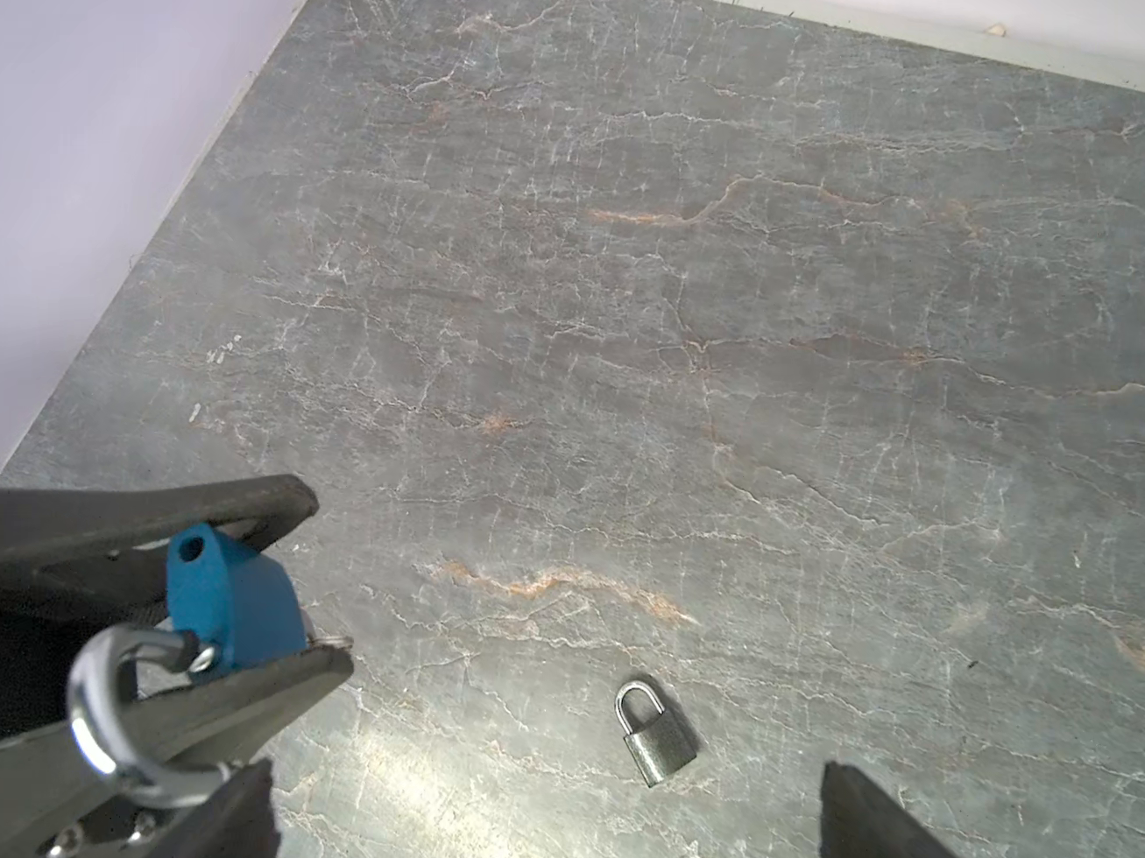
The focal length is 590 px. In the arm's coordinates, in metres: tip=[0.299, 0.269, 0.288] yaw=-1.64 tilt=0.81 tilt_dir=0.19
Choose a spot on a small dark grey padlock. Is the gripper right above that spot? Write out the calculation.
Small dark grey padlock: pixel (661, 748)
Spot straight below the gripper: (661, 698)
Gap right in the picture ≈ -0.001 m
Gap up in the picture ≈ -0.025 m
Picture right, in the arm's axes = (cos(yaw), sin(yaw)) = (cos(-1.64), sin(-1.64)) = (-0.069, -0.998)
Picture up, in the arm's axes = (-sin(yaw), cos(yaw)) = (0.998, -0.069)
Move = gap right × picture right + gap up × picture up = -0.001 × (-0.069, -0.998) + (-0.025) × (0.998, -0.069) = (-0.025, 0.003) m
Goal = tip + move = (0.299, 0.269) + (-0.025, 0.003) = (0.274, 0.272) m
Length of the move = √((-0.025)² + 0.003²) = 0.025 m
Lined up (within 0.02 m)? 0.025 ≥ 0.02, so no
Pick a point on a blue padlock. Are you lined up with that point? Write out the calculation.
Blue padlock: pixel (229, 587)
Spot straight below the gripper: (661, 698)
Gap right in the picture ≈ -0.079 m
Gap up in the picture ≈ 0.036 m
Picture right, in the arm's axes = (cos(yaw), sin(yaw)) = (cos(-1.64), sin(-1.64)) = (-0.069, -0.998)
Picture up, in the arm's axes = (-sin(yaw), cos(yaw)) = (0.998, -0.069)
Move = gap right × picture right + gap up × picture up = -0.079 × (-0.069, -0.998) + 0.036 × (0.998, -0.069) = (0.041, 0.076) m
Goal = tip + move = (0.299, 0.269) + (0.041, 0.076) = (0.340, 0.345) m
Length of the move = √(0.041² + 0.076²) = 0.086 m
Lined up (within 0.02 m)? 0.086 ≥ 0.02, so no
